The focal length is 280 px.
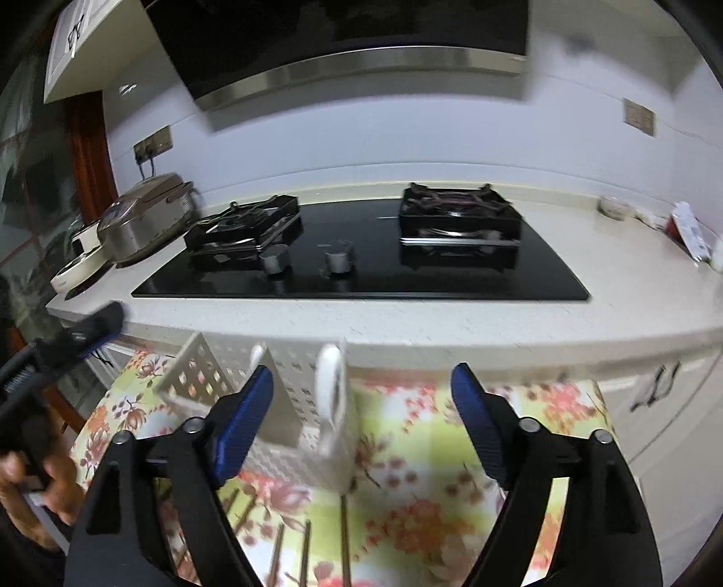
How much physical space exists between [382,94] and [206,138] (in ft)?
1.963

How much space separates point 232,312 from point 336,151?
1.928 feet

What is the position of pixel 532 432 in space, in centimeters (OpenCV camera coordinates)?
(5.3, 4.1, 6.8)

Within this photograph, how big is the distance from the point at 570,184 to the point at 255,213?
0.876 m

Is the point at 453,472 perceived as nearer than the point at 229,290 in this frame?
Yes

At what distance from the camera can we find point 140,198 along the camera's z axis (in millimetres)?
556

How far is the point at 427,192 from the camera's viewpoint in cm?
53.6

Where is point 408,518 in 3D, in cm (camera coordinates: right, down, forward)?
(4.2, 20.6, 19.9)

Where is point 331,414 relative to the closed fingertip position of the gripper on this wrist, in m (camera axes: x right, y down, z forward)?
(-0.025, 0.052, 0.070)

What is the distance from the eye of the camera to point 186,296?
1.287ft

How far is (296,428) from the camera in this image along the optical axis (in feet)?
0.916

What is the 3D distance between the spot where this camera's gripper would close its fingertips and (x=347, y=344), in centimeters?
15.1

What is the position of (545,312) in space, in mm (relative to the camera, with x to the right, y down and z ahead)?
(213, 16, 275)

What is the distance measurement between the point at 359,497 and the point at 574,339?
27.6cm

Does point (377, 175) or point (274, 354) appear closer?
point (274, 354)

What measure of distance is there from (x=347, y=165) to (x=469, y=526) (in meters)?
0.829

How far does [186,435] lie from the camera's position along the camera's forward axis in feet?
0.217

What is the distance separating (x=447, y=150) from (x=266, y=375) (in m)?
0.760

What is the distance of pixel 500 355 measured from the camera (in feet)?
0.836

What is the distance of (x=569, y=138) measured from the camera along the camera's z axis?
1.785 feet

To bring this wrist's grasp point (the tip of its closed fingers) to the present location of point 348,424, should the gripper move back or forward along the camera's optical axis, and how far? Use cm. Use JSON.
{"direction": "forward", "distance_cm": 8.5}

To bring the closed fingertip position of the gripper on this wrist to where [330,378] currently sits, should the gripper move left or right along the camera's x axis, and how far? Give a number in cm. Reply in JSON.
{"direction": "left", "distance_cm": 2.6}

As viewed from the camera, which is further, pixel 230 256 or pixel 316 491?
pixel 230 256

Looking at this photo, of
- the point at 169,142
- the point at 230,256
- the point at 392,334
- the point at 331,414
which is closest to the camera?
the point at 331,414

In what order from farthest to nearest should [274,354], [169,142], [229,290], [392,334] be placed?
[169,142], [229,290], [392,334], [274,354]

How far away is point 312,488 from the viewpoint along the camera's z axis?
9.20 inches

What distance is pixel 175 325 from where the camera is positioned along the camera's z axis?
0.329m
